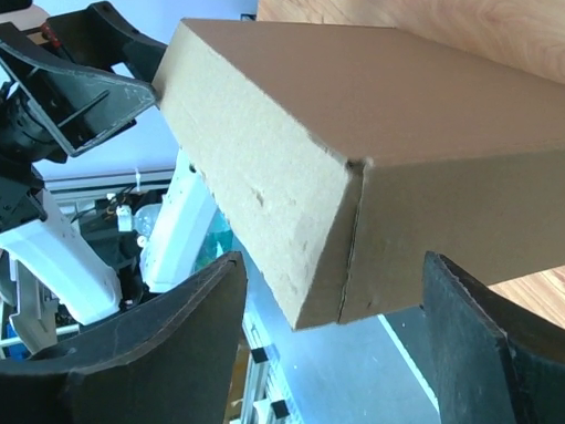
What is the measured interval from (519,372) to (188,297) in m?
0.067

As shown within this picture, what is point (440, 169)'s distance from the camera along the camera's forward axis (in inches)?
5.97

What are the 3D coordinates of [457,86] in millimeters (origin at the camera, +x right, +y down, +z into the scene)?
(88, -63, 230)

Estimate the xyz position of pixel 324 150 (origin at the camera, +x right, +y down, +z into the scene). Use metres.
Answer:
(0.014, -0.020, 0.154)

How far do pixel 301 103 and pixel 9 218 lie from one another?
0.392m

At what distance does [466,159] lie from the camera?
0.153 metres

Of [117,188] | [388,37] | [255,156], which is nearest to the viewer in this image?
[255,156]

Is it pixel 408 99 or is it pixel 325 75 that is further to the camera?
pixel 325 75

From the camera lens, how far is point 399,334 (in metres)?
0.444

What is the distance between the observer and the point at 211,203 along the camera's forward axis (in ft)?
1.829

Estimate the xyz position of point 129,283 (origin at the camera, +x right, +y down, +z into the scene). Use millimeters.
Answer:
(-199, 95, 654)

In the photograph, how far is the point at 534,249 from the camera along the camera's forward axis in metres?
0.192

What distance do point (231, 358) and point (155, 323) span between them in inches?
1.64

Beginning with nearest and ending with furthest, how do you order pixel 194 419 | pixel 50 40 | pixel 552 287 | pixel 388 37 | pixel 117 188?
1. pixel 194 419
2. pixel 552 287
3. pixel 388 37
4. pixel 50 40
5. pixel 117 188

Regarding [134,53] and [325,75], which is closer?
[325,75]

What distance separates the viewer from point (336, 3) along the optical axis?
19.18 inches

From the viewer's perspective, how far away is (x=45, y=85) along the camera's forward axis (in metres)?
0.357

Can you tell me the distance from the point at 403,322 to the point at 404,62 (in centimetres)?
26.0

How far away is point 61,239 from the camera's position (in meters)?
0.525

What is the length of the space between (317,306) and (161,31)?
692 millimetres

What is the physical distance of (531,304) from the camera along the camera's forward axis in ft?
0.985

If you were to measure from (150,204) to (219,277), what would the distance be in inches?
31.14

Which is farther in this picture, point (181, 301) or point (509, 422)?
point (181, 301)
